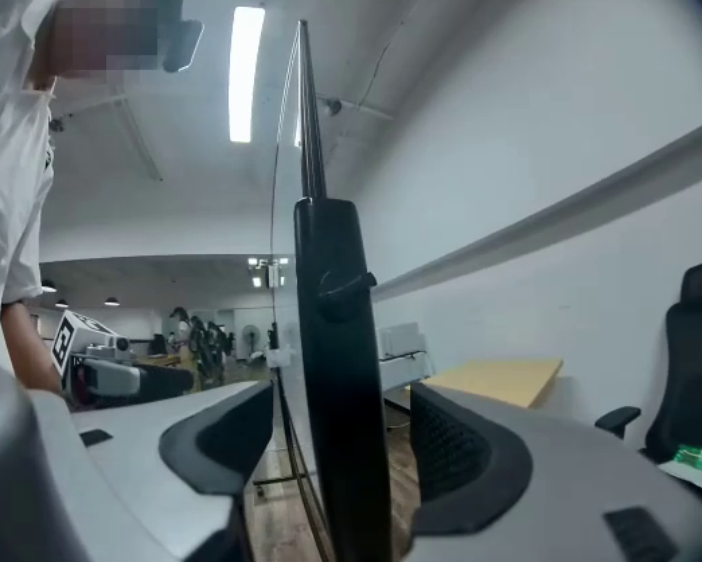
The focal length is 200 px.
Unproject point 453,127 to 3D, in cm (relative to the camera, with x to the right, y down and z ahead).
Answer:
(81.8, -119.9, 129.1)

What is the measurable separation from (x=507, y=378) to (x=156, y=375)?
121.6 cm

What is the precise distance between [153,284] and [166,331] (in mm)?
1175

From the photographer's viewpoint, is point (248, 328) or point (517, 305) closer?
point (517, 305)

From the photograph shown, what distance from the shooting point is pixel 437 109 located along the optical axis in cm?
137.8

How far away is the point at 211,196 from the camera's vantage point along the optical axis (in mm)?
2606

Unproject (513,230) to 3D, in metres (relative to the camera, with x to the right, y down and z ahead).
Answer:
(1.019, -0.318, 1.086)

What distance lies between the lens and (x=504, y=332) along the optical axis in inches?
46.31

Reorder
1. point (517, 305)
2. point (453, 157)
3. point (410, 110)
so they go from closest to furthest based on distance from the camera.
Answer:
1. point (517, 305)
2. point (453, 157)
3. point (410, 110)

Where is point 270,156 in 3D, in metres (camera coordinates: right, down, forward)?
(-1.047, -1.680, 2.359)

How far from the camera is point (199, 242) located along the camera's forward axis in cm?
242.7

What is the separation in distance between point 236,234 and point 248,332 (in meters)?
2.441

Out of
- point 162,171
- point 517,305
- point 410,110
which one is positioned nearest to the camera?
point 517,305

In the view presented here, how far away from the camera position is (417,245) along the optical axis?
5.950 feet

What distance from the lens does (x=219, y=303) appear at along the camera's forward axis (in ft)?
13.591

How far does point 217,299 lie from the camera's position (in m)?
4.134

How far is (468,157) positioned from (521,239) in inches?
26.87

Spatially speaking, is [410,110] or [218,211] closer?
[410,110]

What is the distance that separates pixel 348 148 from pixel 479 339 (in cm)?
250.8

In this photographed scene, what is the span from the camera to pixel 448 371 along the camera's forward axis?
1184mm

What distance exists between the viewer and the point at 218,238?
2559 mm

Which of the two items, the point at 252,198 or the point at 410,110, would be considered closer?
the point at 410,110

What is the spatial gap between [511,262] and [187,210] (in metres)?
3.809
